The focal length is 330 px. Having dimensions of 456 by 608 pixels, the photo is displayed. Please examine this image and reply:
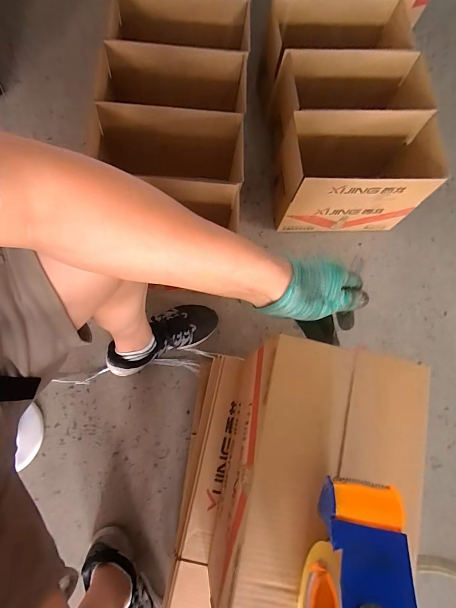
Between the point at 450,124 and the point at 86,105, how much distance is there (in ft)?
3.685

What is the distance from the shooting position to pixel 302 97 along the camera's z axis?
98.5 centimetres

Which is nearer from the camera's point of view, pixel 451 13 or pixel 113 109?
pixel 113 109

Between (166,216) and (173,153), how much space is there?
0.663m

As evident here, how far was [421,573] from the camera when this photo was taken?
72.6 cm

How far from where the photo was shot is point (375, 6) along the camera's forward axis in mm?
994

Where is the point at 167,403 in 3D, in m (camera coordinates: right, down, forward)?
(-0.153, 0.252, 0.789)

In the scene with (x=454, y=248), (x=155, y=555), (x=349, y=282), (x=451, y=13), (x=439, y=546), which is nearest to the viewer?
(x=349, y=282)

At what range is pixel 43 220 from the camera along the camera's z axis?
280 millimetres

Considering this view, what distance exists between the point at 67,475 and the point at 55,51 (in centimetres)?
122.4

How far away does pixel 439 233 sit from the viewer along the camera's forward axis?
103.0cm

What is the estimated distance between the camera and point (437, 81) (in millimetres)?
1180

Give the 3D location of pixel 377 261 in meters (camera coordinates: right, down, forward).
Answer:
(0.410, -0.107, 0.974)

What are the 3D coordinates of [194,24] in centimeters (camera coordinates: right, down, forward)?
(-9.6, -72.9, 95.4)

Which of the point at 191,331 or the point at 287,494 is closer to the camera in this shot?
the point at 287,494

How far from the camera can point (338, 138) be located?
0.917 metres

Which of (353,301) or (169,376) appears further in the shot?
(169,376)

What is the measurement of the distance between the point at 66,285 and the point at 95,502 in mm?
587

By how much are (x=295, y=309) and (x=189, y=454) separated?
1.804 feet

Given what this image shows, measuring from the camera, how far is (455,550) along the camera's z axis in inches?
29.62

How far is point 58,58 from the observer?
1.052 metres

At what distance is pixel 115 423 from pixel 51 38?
3.805ft

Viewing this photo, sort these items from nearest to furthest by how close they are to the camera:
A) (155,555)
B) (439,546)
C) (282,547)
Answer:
(282,547) → (155,555) → (439,546)
